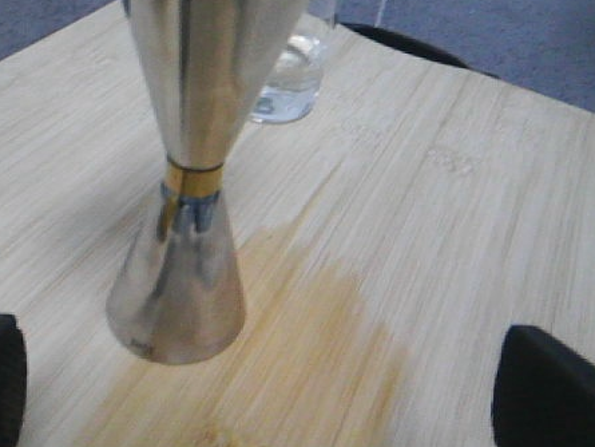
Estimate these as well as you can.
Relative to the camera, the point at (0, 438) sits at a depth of 4.1 inches.
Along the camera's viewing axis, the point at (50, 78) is 10.6 inches out.
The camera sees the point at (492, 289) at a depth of 9.0 inches.
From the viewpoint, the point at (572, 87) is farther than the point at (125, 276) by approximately 8.0 inches.
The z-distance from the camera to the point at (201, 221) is 6.5 inches.
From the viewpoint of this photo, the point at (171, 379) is 7.0 inches away.
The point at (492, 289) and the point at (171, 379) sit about 4.5 inches from each other.
